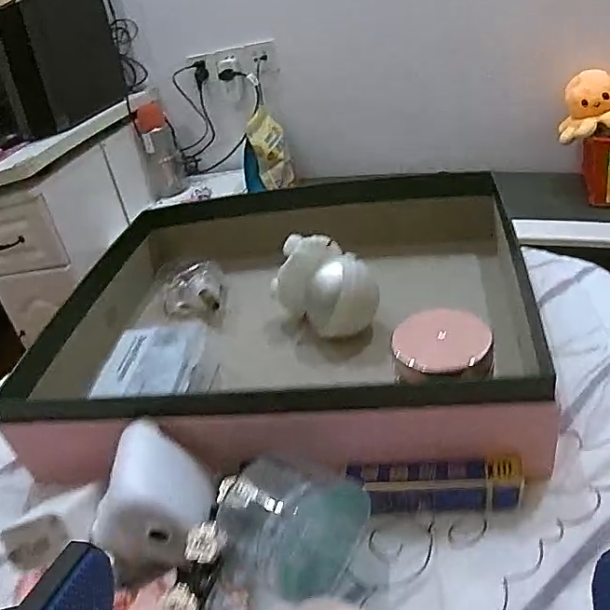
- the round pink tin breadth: 4.4 centimeters
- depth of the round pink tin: 24.6 centimeters
